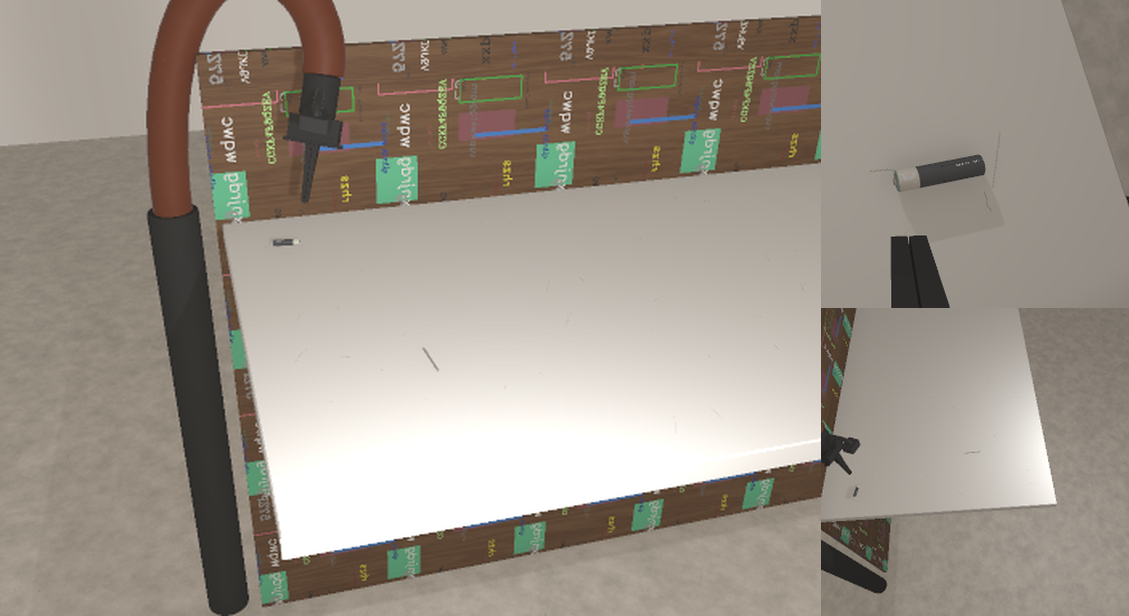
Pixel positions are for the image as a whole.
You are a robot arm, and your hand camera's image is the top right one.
How far away does the battery at (938,173) sit from the point where this was shot (centimeters)?
Answer:
20.4 cm.
Estimate the distance from the camera to the spot at (883,191). Give it in centimeters.
Answer:
20.5 cm.
Between the spot at (1079,96) and the battery at (938,173), how far is it (centimeters)?
Answer:
9.1 cm.
From the spot at (883,191), how far is the spot at (956,196) (centimeters)?
Answer:
3.8 cm.
camera to the spot at (959,279) distance pls
Give it in centimeters.
Answer:
22.4 cm.
